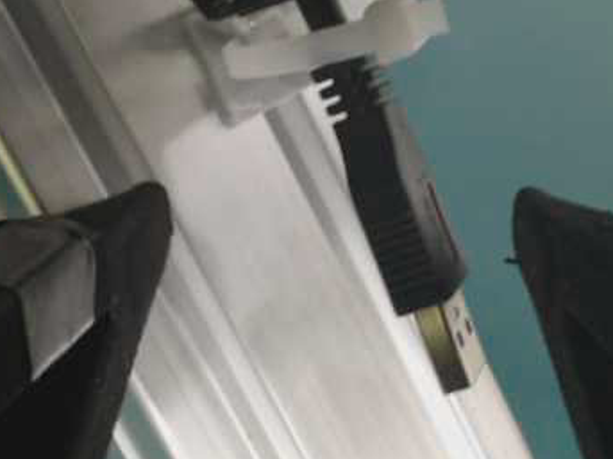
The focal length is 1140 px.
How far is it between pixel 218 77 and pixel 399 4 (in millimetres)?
41

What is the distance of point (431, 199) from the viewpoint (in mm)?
150

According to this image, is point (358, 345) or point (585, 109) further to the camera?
point (585, 109)

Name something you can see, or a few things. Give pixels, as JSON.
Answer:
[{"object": "small white plastic ring", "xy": [345, 40]}, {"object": "USB cable", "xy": [388, 184]}]

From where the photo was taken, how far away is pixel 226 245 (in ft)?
0.59

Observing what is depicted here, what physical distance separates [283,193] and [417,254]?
44mm

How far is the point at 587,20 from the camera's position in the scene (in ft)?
0.86

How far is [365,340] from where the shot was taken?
19.3cm

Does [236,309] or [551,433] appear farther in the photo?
[551,433]

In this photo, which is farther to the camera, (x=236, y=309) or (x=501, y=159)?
(x=501, y=159)

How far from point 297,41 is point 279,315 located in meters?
0.05

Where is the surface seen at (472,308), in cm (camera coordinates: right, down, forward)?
(3.5, 1.7, 24.1)

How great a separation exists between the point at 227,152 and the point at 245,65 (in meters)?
0.02

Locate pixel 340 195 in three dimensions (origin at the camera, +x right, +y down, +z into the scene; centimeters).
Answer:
(0.6, -0.6, 19.2)

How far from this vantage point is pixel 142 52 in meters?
0.17

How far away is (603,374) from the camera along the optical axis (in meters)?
0.14

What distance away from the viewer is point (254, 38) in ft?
0.56

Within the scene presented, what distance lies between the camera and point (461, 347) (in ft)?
0.50
